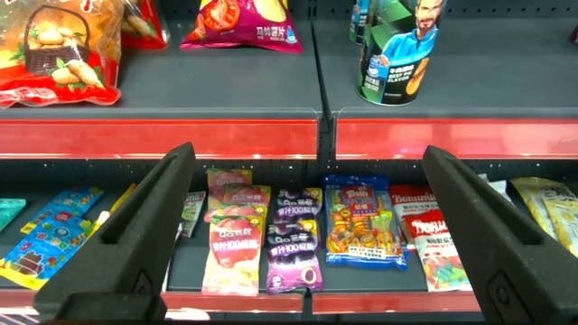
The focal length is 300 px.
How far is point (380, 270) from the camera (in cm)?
59.9
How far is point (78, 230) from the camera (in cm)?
69.2
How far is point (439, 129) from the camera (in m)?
0.290
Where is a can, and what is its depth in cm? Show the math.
Location: (404, 21)
Edges: (363, 43), (429, 55)
Span in pixels = sqrt((429 - 363)^2 + (55 - 43)^2) = 67 px
Physical span: about 6.2 cm
Distance = focal length * physical span / span in pixels = 300 * 6.2 / 67 = 27.8 cm
